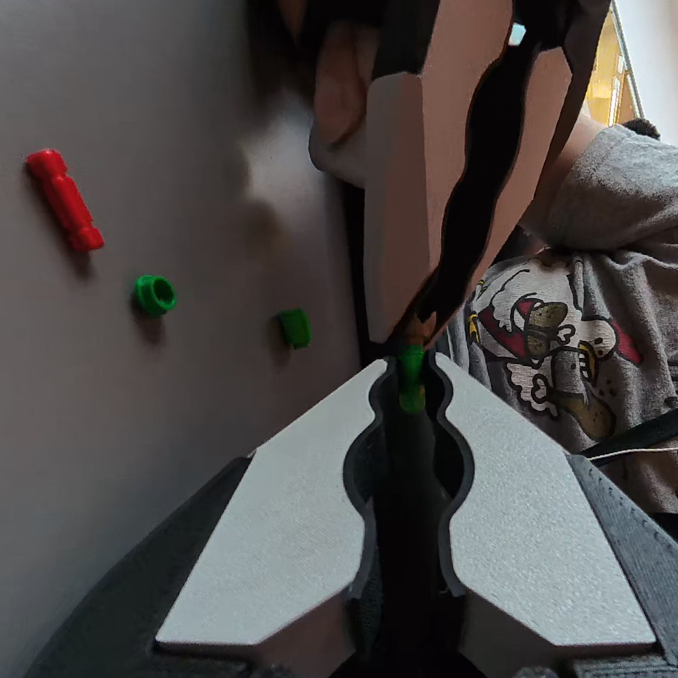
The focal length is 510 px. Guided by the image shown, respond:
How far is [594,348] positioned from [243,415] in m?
0.258

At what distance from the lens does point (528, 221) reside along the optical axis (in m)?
0.375

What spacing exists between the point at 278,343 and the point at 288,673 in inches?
4.06

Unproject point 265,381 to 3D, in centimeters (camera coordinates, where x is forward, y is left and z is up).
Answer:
(14.1, 1.8, -1.3)

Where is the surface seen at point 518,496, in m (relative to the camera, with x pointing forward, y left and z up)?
(0.079, -0.031, -0.027)

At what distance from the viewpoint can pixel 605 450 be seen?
27.9 cm

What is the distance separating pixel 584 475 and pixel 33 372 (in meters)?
0.089

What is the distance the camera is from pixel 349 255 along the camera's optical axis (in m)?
0.228

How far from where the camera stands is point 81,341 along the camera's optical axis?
0.092 m

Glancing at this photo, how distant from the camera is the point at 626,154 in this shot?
349 millimetres

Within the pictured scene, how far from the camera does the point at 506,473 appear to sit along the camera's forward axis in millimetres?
84

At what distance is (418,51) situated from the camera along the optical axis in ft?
0.394

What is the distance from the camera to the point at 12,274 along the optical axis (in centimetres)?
8.5

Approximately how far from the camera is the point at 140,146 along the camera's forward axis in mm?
120

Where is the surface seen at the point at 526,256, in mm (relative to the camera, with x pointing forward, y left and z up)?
(368, -142, 58)

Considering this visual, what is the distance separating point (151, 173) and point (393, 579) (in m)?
0.148
